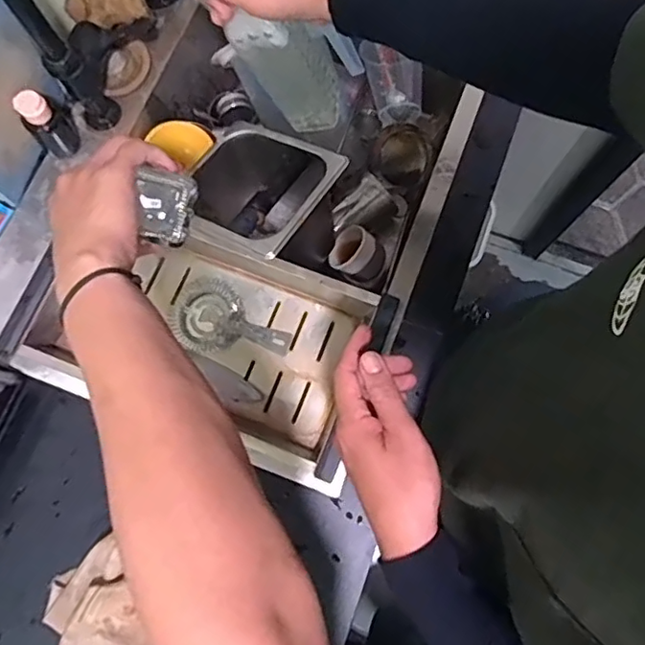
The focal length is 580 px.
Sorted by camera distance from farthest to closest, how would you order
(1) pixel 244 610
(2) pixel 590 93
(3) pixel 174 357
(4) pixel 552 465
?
(2) pixel 590 93 > (3) pixel 174 357 > (4) pixel 552 465 > (1) pixel 244 610

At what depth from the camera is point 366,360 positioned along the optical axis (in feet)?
1.44

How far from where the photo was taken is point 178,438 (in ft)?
0.94

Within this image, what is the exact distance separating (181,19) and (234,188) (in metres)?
0.22

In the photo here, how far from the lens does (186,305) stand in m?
0.69

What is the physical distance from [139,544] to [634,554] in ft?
0.66

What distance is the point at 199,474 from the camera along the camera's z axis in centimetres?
27.7

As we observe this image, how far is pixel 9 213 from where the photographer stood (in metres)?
0.67

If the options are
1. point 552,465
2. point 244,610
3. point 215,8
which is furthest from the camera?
point 215,8

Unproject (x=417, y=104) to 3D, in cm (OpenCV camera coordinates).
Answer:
(12.4, -28.4, 72.9)

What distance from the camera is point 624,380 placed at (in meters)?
0.27

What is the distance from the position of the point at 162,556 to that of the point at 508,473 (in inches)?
7.62

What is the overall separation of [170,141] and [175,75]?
0.384ft

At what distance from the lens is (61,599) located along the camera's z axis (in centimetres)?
58.4

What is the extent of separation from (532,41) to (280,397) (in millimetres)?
439

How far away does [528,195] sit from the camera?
1506mm

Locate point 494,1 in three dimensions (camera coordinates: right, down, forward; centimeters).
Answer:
(12.8, -24.1, 40.9)

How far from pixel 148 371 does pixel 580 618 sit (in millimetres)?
235

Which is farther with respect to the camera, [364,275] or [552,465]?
[364,275]

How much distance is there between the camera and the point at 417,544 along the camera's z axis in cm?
39.2

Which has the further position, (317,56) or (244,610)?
(317,56)

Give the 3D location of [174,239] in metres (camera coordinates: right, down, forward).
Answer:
(-0.112, -0.065, 0.448)

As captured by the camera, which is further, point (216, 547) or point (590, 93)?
point (590, 93)
